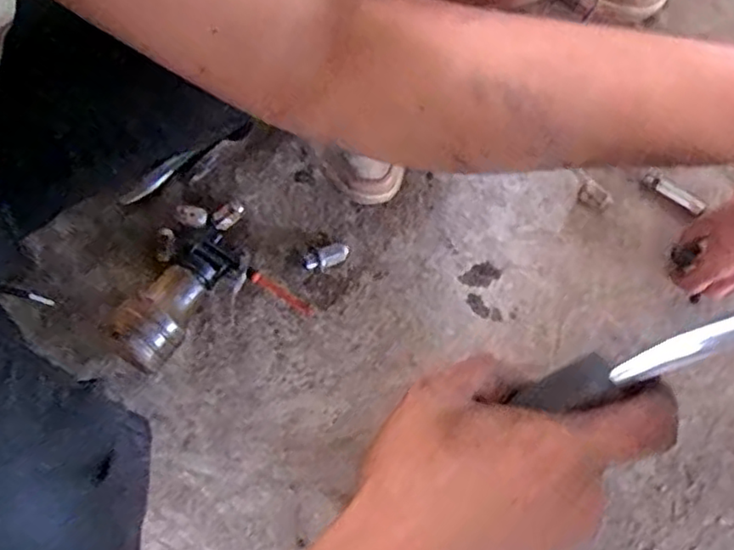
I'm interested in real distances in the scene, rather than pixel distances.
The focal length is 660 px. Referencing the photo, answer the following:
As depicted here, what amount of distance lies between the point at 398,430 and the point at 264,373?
445 mm

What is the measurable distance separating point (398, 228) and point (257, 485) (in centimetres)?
30.3

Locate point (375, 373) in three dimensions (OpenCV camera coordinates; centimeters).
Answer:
(0.9, 10.1, 67.9)

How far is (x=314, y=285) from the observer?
70.1 cm

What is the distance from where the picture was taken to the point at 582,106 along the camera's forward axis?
11.83 inches

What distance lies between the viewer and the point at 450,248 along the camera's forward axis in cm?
71.2

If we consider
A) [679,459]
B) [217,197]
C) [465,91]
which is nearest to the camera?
[465,91]

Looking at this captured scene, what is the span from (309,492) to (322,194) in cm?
31.3

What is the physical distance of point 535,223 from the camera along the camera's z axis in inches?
28.22

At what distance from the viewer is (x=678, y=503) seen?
645 mm

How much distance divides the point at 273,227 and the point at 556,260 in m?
0.31

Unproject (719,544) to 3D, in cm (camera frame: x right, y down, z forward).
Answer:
(33.8, 25.8, 63.4)

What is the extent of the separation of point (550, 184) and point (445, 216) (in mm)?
119

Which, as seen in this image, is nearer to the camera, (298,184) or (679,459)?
(679,459)

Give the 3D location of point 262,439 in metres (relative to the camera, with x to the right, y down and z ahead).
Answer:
(-0.104, 0.163, 0.658)

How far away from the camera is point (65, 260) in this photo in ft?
2.32

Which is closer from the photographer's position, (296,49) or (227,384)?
(296,49)

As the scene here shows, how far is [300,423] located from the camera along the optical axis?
2.183ft

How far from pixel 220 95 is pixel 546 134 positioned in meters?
0.17

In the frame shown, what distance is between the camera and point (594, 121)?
30.0 centimetres

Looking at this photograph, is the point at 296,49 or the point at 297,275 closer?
the point at 296,49

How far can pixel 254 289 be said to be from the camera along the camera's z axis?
693 mm

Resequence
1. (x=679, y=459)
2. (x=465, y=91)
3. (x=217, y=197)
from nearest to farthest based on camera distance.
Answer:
(x=465, y=91) → (x=679, y=459) → (x=217, y=197)
